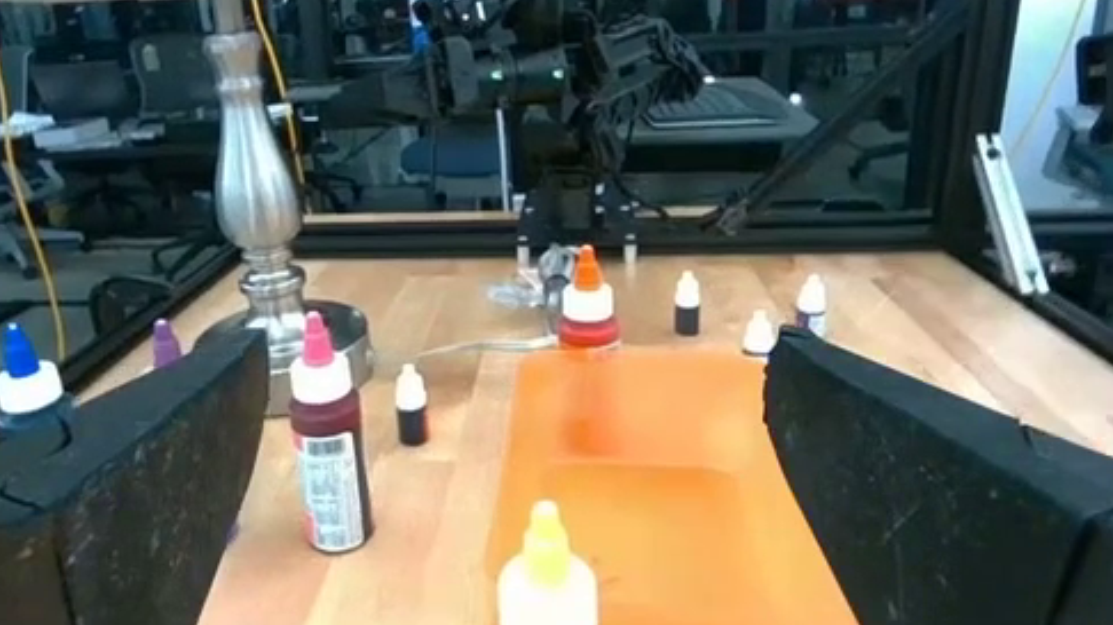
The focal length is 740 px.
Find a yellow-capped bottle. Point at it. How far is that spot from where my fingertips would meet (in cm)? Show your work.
Where the fingertips would meet: pixel (521, 363), depth ≈ 11.0 cm
Yellow-capped bottle: pixel (546, 580), depth ≈ 20.0 cm
Ahead = object depth − fingertip depth = 20.0 − 11.0 = 9.0 cm
Right of the fingertips ≈ 1.5 cm
Down from the fingertips ≈ 7.5 cm
Straight-line distance = √(ahead² + right² + down²) = √(9.0² + 1.5² + 7.5²) = 11.8 cm
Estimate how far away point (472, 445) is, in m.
0.439
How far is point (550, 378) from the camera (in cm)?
41.2
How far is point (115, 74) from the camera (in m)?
2.341
